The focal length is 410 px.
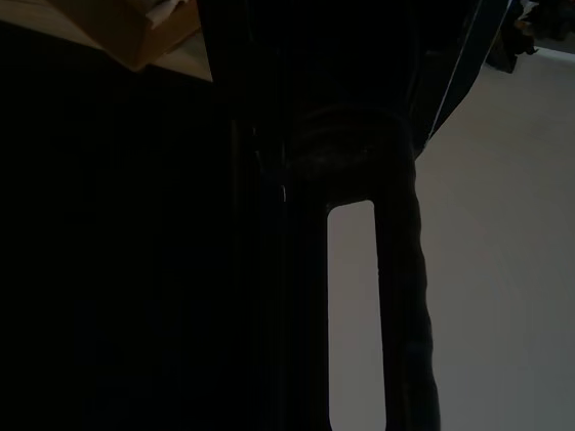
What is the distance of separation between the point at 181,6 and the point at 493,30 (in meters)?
0.64

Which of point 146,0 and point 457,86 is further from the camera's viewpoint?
point 146,0

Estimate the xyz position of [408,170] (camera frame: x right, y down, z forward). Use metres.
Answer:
(0.019, -0.007, 0.064)

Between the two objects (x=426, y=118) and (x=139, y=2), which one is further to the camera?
(x=139, y=2)

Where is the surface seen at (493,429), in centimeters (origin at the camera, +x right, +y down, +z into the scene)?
(19.3, 20.0, 37.0)

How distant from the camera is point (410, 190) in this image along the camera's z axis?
6.3 cm

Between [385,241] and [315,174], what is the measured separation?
0.02 meters

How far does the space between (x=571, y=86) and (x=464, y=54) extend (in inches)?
37.44

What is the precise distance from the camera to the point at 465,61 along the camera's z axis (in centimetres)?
6.6

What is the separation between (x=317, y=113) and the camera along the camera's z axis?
0.07 metres

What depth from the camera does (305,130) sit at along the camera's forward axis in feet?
0.22

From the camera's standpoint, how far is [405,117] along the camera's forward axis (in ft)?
0.22

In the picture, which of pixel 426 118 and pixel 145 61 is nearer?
pixel 426 118

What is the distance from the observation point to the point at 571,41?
82.3 centimetres

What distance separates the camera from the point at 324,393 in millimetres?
60

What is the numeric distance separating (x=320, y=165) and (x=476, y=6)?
0.03 m

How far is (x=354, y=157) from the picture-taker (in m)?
0.07

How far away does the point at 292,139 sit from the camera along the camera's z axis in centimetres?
6.9

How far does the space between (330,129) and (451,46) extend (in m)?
0.02

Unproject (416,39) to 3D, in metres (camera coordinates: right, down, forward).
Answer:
(0.021, -0.028, 0.065)
